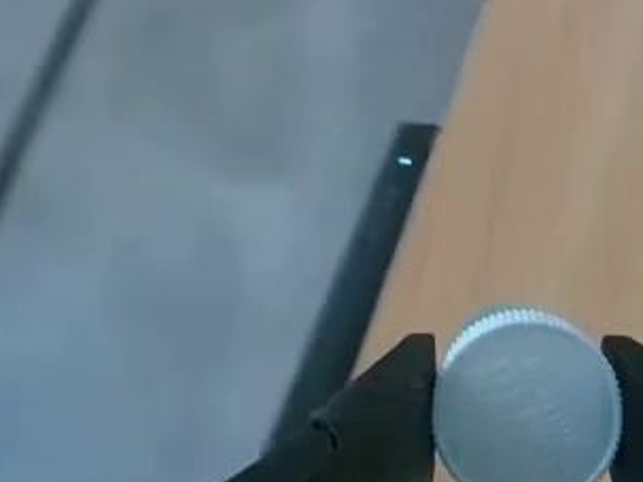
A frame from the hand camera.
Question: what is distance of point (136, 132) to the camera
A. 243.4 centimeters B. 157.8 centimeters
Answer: B

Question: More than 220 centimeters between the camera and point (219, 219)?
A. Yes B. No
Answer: B

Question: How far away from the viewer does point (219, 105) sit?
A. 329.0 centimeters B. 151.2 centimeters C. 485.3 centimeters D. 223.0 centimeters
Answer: B

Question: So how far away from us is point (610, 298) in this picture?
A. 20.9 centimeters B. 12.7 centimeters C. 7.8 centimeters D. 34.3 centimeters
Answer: A

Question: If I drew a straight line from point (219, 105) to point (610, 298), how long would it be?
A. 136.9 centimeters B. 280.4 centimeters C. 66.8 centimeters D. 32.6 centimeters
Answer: A

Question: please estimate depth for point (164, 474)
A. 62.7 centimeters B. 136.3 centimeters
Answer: B

